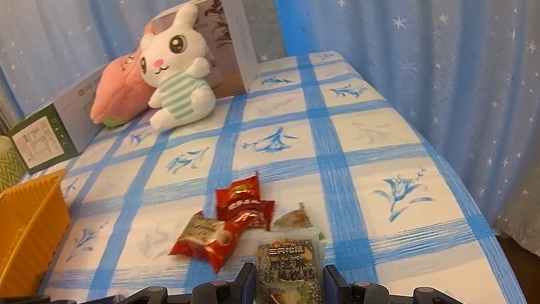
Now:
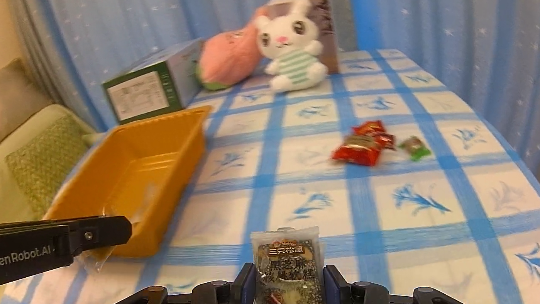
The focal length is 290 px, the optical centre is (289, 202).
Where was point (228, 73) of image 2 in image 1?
[120, 108]
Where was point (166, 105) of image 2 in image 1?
[61, 152]
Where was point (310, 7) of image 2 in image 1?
[197, 14]
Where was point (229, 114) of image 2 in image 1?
[108, 165]
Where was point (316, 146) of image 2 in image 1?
[169, 224]
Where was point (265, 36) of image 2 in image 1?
[143, 61]
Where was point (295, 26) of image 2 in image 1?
[172, 43]
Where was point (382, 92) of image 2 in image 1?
[288, 119]
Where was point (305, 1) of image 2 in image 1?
[190, 7]
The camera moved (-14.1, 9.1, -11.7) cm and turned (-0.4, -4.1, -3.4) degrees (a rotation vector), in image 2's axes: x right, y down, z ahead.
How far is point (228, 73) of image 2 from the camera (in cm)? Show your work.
In image 1: (120, 108)
Lens distortion: too large to triangulate
Depth ≈ 59.9 cm
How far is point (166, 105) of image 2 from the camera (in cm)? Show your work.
In image 1: (61, 152)
Lens distortion: too large to triangulate
Depth ≈ 60.1 cm
